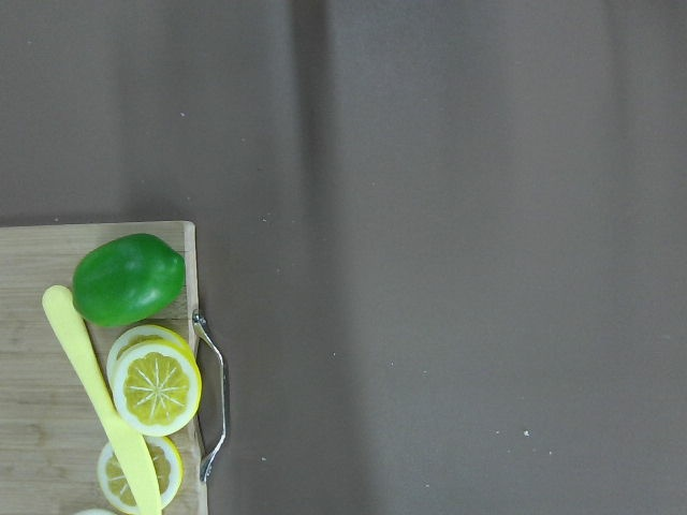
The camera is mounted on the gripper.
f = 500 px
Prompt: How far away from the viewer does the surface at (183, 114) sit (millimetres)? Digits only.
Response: 340

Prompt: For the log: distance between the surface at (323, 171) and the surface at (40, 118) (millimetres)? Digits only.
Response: 205

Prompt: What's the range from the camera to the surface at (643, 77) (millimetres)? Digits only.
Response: 312

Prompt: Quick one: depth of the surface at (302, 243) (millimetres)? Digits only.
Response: 335

